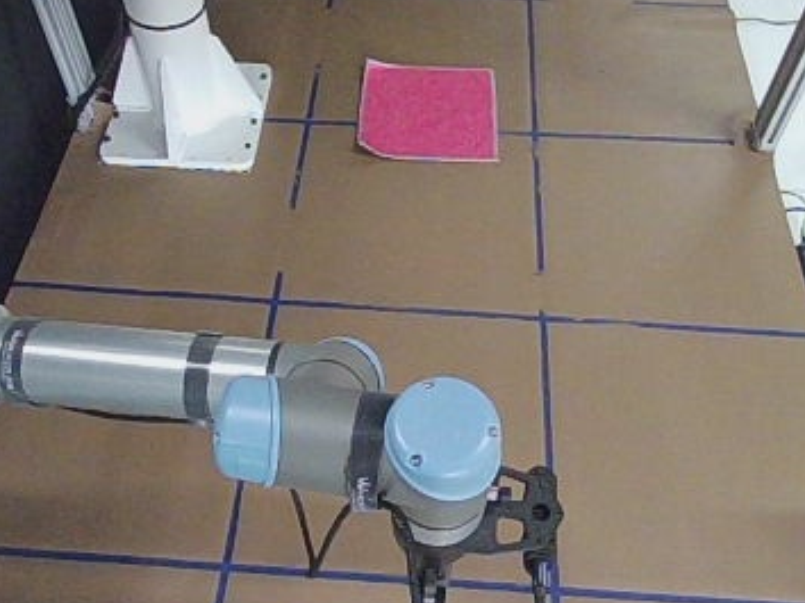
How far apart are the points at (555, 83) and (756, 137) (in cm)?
36.3
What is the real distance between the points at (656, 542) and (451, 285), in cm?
46.8
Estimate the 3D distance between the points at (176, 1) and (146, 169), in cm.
28.8
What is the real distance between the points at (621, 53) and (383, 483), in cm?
129.4
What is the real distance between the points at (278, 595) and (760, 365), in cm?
73.7
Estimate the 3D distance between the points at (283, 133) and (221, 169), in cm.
13.4
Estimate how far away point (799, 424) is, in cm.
113.6
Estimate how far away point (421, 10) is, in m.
1.678
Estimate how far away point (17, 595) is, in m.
1.003
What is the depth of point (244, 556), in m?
1.029
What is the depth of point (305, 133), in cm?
146.5
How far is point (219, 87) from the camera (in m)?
1.404
